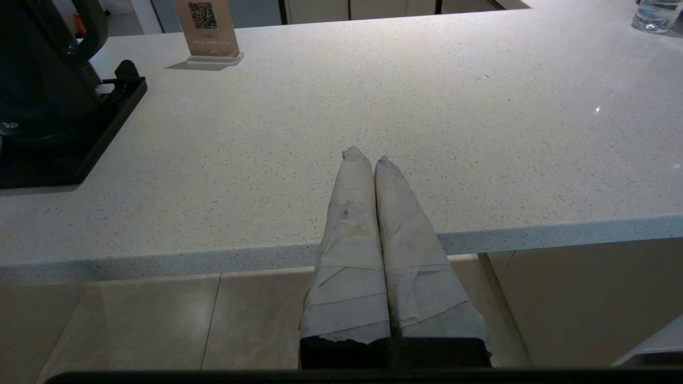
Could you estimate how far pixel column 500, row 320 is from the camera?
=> 1169 millimetres, roughly.
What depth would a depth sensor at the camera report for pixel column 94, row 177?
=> It's 405 millimetres away.
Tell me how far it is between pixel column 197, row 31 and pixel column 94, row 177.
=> About 335 millimetres.
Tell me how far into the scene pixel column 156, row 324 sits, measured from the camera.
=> Around 1240 millimetres.
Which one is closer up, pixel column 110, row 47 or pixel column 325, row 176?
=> Pixel column 325, row 176.
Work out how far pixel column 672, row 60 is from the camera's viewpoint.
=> It's roughly 538 millimetres from the lens.
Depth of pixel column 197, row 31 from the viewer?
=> Roughly 602 millimetres.
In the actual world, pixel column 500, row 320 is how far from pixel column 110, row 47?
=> Estimated: 1333 millimetres.
